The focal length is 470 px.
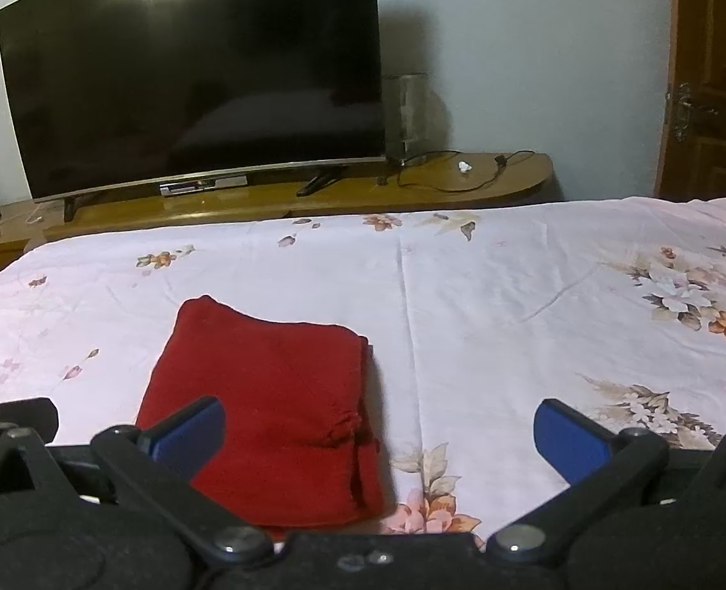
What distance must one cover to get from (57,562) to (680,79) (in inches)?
64.64

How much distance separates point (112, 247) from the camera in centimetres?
82.6

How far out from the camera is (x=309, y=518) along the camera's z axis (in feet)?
1.053

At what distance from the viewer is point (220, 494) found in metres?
0.331

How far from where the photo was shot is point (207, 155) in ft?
4.112

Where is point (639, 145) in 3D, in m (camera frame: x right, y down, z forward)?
(0.949, -0.515, 1.388)

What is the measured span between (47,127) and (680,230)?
1.700 meters

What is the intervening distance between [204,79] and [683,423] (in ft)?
4.162

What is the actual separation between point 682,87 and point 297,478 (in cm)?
152.4

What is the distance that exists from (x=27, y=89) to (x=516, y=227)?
1467mm

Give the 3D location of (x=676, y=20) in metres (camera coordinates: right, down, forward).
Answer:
(0.939, -0.832, 1.028)

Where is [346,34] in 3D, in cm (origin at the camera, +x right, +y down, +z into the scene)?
(-4.6, -64.6, 105.7)

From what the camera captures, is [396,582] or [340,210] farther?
[340,210]

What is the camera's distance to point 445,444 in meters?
0.411

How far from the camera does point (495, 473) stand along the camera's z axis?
1.236 feet

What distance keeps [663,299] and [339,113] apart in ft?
2.988

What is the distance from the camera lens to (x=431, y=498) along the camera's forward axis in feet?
1.190

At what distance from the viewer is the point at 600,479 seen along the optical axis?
0.226 ft

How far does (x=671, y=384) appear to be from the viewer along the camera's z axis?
16.98 inches

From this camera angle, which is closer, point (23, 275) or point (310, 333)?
point (310, 333)

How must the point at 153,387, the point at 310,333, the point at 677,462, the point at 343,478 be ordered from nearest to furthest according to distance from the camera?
1. the point at 677,462
2. the point at 343,478
3. the point at 153,387
4. the point at 310,333

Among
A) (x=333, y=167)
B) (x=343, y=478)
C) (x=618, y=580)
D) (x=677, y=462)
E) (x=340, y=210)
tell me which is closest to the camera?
(x=618, y=580)

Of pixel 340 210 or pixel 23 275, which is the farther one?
pixel 340 210
